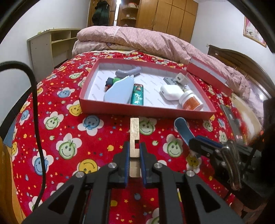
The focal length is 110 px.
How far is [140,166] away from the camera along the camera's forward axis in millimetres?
101

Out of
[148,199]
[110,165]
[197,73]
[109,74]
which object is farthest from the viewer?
[197,73]

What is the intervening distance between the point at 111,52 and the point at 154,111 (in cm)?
50.0

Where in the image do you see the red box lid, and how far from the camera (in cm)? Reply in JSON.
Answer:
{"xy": [208, 75], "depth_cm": 37.9}

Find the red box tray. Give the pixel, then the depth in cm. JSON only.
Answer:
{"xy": [143, 108], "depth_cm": 15.7}

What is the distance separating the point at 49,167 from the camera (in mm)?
99

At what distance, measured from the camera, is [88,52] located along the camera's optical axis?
0.476 meters

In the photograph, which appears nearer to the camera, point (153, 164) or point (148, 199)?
point (153, 164)

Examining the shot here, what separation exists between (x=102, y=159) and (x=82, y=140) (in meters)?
0.040

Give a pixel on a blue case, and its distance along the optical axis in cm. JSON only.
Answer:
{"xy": [118, 91], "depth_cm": 17.3}

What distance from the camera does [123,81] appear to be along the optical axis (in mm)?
183

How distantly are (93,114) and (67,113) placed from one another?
0.161ft

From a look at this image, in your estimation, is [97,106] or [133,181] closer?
[133,181]

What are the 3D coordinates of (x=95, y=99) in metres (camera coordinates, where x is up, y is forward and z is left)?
(0.035, 0.188, 0.071)

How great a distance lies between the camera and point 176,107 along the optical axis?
0.701 feet

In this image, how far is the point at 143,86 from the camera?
0.224 m

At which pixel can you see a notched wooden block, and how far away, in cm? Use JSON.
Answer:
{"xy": [134, 131], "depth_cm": 13.0}

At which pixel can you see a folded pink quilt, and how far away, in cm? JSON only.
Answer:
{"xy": [137, 40], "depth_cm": 61.0}

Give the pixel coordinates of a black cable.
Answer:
[36,120]

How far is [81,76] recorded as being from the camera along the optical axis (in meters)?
0.230

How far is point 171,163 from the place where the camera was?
13.8 centimetres

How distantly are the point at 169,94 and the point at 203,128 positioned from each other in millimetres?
107

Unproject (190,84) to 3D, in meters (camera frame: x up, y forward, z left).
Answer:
(0.107, 0.285, -0.180)
